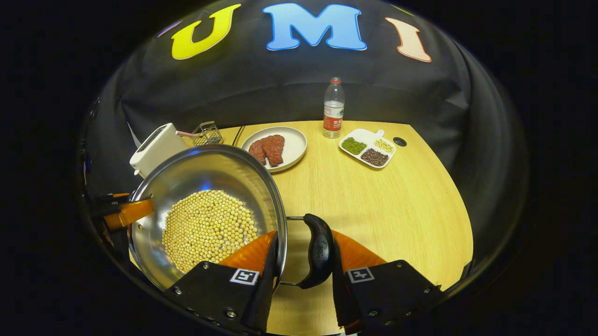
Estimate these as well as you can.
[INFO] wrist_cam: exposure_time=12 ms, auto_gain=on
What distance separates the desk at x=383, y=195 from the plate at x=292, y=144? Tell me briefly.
My estimate is 0.322 meters.
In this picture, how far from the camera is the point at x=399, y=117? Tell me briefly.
The camera is 0.521 meters from the point at x=399, y=117.
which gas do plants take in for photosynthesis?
carbon dioxide
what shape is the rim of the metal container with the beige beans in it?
round
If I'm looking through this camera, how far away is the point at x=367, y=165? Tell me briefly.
Depth: 0.392 meters.
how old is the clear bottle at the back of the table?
can't tell from a photo
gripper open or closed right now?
It's closed around a black handle.
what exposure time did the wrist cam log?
12 ms
